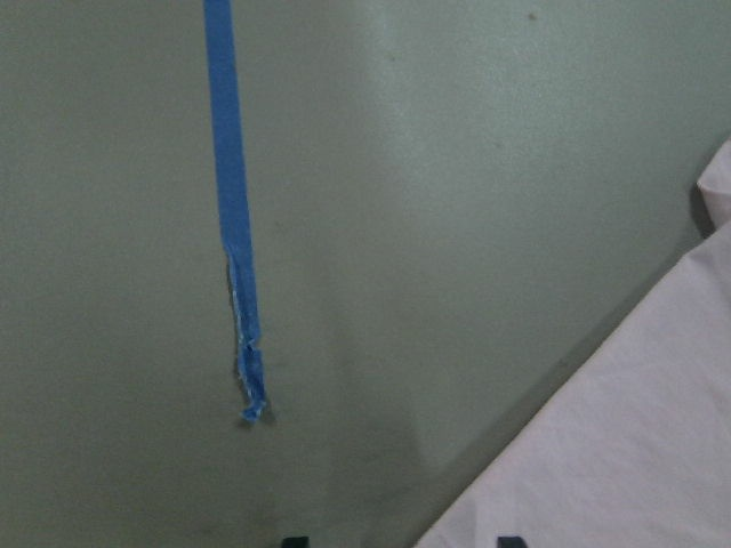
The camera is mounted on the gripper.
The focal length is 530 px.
(1) How far apart, point to point, are the surface at <43, 288> and the surface at <440, 105>? Measure in mm. Leave out the unit.
Solution: 150
(2) Depth comparison between the surface at <43, 288> and the surface at <440, 105>: which is farther?
Solution: surface at <440, 105>
(3) So how far is the surface at <337, 101> from the surface at <362, 281>? Measure in mm. Leave out the unit.
Solution: 67
(4) Range to the surface at <67, 56>? Measure in mm. Leave out the unit.
Solution: 187
(5) Let me check the distance from the surface at <112, 123> to the surface at <67, 56>. Measure in mm. Leave out the unit.
Solution: 31
(6) What's the camera depth reading for the surface at <112, 123>? Measure in mm. Leave out the unit.
Solution: 184
